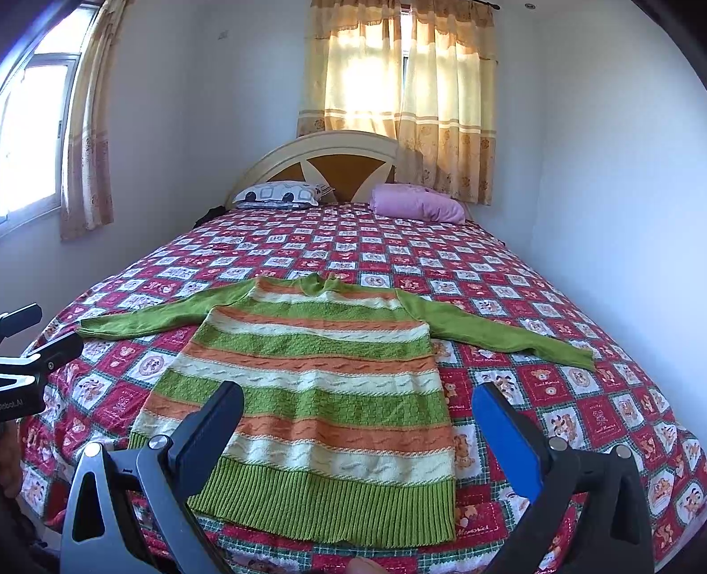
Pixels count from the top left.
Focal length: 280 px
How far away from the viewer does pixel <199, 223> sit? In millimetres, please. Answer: 1788 millimetres
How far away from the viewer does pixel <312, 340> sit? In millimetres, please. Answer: 429 millimetres
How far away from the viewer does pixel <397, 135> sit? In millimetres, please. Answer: 1756 millimetres
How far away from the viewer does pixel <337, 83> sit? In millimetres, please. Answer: 1616 millimetres
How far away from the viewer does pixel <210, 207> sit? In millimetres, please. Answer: 2043 millimetres
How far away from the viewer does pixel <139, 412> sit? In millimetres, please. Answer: 269 millimetres
